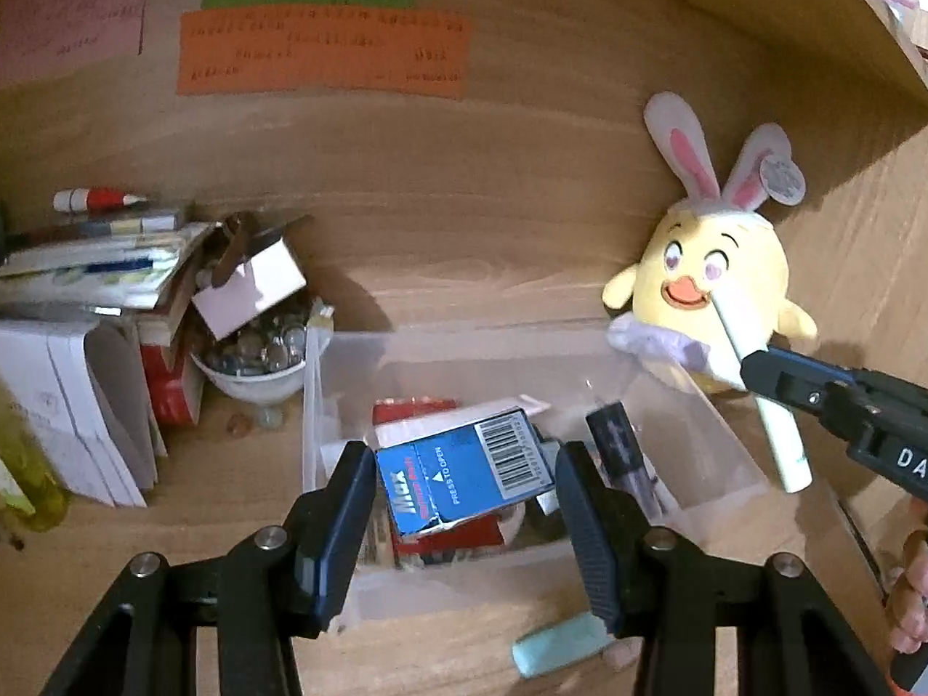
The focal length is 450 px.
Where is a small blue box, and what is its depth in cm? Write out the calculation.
Pixel: (465, 472)
Edges: (388, 496), (540, 451)
Apparent span = √((540 − 388)² + (496 − 451)²) = 159 px
Real span ≈ 4.5 cm
Depth = focal length × real span ÷ apparent span = 450 × 4.5 ÷ 159 = 12.7 cm
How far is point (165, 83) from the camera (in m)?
0.22
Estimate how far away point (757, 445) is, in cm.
35.0
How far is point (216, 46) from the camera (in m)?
0.22
